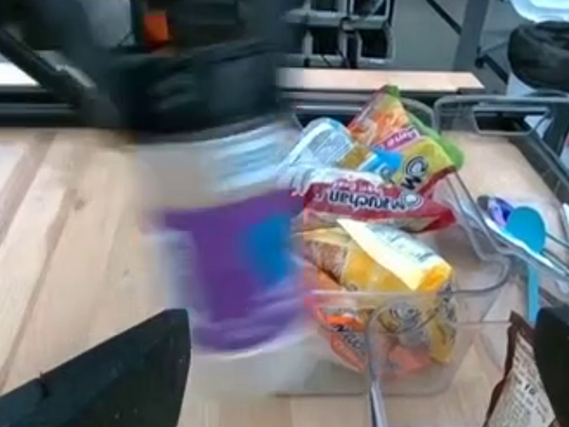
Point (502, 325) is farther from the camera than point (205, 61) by 274 mm.
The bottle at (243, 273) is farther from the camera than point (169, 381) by 69 mm.
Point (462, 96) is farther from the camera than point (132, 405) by 611 mm.
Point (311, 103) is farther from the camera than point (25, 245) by 208 mm.
